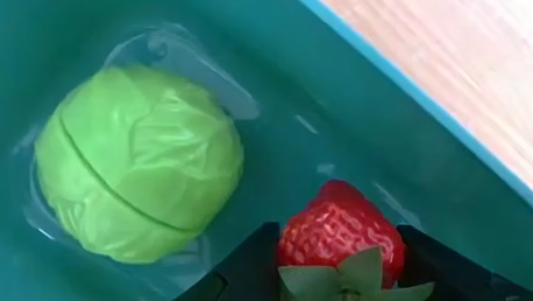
If someone at the camera is told to take the leftmost of the two, which do they pick, the lime-green ball or the red strawberry at <339, 229>?
Answer: the lime-green ball
If the red strawberry at <339, 229> and the lime-green ball were both pushed leftward across the camera's view, which of the red strawberry at <339, 229> or the lime-green ball would be in the lead?
Answer: the lime-green ball
